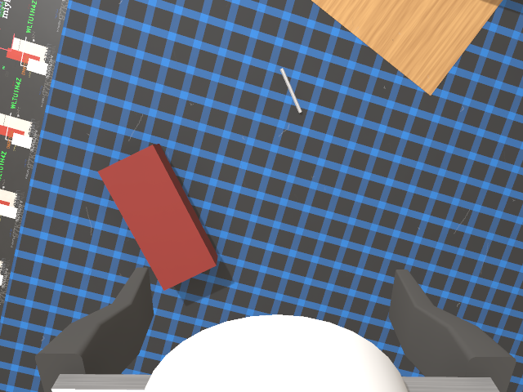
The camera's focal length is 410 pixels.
> what is distance of the point at x=89, y=300 to the camera
[centimeters]
41.4 centimetres
> how far away is the point at x=165, y=167 from the camera in this shot
[centimeters]
37.1 centimetres
> Where along the depth axis is the block at x=159, y=216, counting from the camera in centimeters?
37.4 centimetres
> Give me the direct distance from the point at x=116, y=102 to the block at x=159, y=216. [centimeters]
11.6 centimetres
> How far does the camera sit from the point at x=435, y=49 in centimeters?
39.2 centimetres
